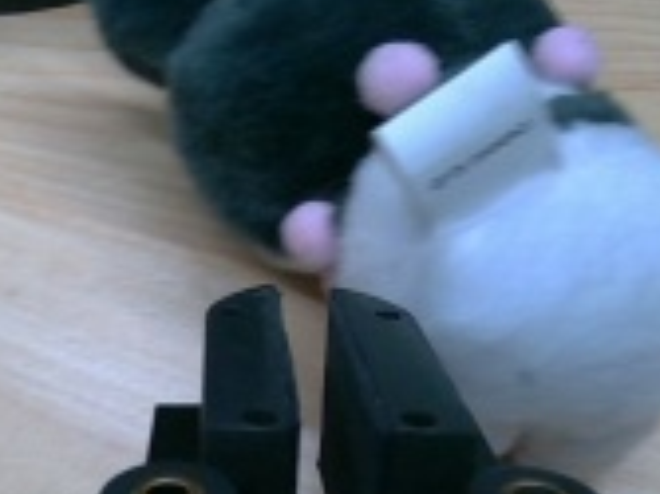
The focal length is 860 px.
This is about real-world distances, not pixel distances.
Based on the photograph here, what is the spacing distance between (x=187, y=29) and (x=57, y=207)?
47 mm

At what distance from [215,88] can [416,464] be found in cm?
8.2

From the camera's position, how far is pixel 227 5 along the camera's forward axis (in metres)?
0.141

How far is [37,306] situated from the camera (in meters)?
0.152

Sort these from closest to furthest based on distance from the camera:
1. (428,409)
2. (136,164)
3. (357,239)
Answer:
1. (428,409)
2. (357,239)
3. (136,164)

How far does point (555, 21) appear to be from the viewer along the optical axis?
0.460ft

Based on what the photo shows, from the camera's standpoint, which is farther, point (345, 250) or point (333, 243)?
point (333, 243)

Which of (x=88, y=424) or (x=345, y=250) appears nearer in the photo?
(x=345, y=250)

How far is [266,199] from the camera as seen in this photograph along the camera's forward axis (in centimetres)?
13.7

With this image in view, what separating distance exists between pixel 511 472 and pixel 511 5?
0.276 ft

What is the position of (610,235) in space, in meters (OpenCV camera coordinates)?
(0.032, -0.001, 0.104)

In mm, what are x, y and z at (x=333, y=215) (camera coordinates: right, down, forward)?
(0, -4, 129)

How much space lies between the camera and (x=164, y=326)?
15.1 centimetres

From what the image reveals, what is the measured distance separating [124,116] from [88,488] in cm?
8.7

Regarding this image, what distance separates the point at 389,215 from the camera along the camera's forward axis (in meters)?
0.096

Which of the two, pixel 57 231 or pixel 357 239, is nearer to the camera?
pixel 357 239

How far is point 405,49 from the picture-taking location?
0.123m

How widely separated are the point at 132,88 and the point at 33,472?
0.093 metres

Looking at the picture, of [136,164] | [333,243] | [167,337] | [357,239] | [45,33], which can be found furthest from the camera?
[45,33]

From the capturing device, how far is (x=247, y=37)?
13.5 centimetres

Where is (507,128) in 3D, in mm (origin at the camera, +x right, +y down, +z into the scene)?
(19, -13, 100)

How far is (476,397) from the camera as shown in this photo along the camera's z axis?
4.03 inches
